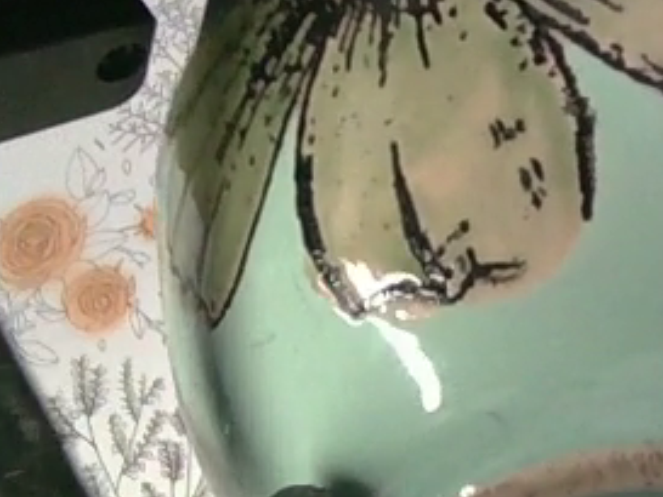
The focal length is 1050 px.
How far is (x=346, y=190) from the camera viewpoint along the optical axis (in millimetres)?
105

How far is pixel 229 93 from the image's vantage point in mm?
119

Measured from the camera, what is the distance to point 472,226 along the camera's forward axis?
0.328 feet

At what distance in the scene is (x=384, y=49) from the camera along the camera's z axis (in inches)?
4.14

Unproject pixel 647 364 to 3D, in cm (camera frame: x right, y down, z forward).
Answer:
(2.8, 1.1, 9.1)

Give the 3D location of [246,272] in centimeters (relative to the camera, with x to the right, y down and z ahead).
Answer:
(-0.8, 0.2, 11.3)

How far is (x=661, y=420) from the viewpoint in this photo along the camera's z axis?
87 mm

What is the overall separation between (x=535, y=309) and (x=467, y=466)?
0.051 ft

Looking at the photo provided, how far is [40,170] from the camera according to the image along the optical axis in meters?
0.50

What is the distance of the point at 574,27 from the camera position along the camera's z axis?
0.325 ft

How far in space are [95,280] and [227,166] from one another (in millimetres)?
361

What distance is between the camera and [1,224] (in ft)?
1.62

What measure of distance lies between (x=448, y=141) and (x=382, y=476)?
3.2cm

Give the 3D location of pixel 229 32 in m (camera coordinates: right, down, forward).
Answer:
(-0.011, -0.024, 0.122)

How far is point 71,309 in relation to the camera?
1.532 ft

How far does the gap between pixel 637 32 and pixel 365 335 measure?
40mm

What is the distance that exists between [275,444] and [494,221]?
0.03 meters
